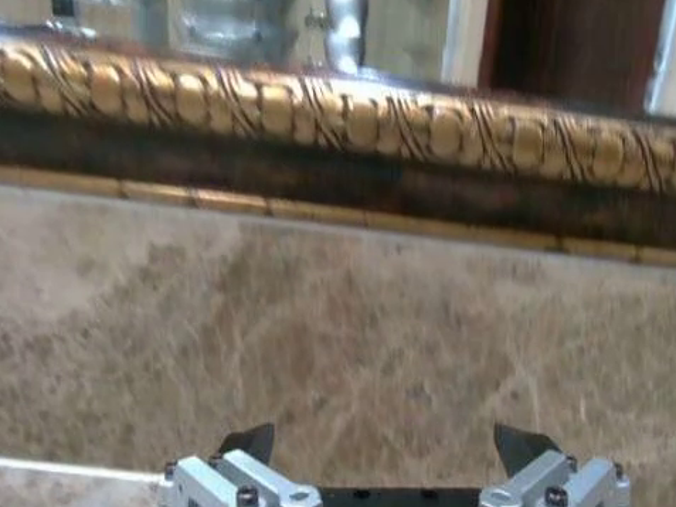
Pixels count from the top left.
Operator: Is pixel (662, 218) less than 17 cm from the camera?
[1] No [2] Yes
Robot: [1] No
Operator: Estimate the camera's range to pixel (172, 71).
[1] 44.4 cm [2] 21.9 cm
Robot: [2] 21.9 cm
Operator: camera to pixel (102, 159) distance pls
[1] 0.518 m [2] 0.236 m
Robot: [2] 0.236 m
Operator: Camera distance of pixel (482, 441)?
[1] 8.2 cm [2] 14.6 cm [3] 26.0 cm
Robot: [3] 26.0 cm
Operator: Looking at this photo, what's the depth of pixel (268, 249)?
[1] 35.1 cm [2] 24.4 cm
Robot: [2] 24.4 cm
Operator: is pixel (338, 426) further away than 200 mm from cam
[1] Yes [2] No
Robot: [1] Yes
